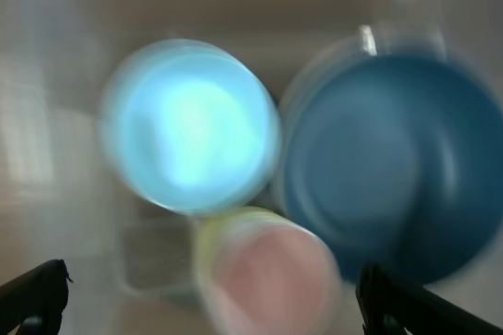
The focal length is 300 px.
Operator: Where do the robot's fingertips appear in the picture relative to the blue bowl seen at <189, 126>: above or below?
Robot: In the picture, the robot's fingertips are below the blue bowl seen at <189, 126>.
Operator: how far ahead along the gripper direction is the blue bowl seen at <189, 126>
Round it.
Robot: The fingertips would come level with the blue bowl seen at <189, 126> after a forward move of 7 in.
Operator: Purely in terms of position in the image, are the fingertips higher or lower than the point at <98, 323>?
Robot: The fingertips are higher in the image.
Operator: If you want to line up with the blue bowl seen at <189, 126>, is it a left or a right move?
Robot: Aligning the TCP with the blue bowl seen at <189, 126> requires a shift to the left.
